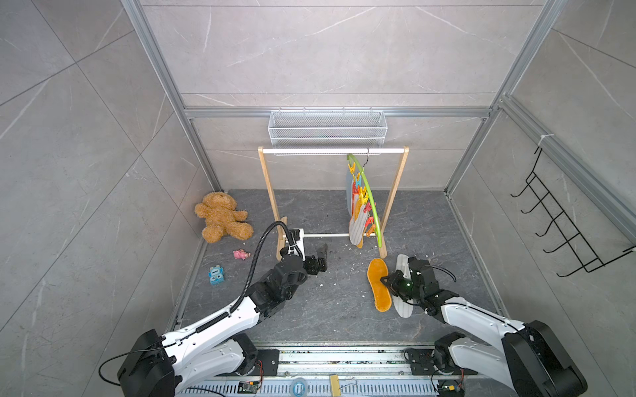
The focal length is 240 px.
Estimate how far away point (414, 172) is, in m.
1.189
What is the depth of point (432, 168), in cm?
115.8
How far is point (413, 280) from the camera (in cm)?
71.8
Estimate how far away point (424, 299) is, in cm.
68.0
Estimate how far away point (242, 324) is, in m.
0.506
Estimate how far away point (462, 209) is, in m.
1.191
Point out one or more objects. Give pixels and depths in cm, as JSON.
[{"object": "small blue toy", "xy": [216, 272], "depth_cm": 92.8}, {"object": "small pink toy", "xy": [240, 254], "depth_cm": 96.5}, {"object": "brown teddy bear", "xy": [225, 220], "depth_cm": 102.5}]
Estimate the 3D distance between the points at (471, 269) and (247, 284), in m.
0.875
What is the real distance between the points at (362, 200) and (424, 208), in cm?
48.7
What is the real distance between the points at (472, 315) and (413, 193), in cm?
76.9
